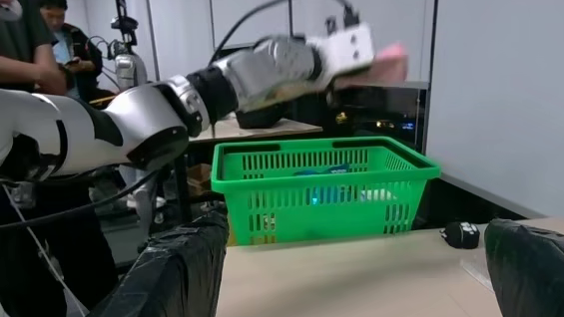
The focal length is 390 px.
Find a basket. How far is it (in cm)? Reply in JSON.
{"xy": [319, 193], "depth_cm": 64.3}
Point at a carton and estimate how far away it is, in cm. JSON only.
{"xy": [391, 56], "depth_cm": 44.0}
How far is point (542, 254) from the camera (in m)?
0.076
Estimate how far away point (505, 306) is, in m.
0.090
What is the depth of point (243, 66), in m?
0.398
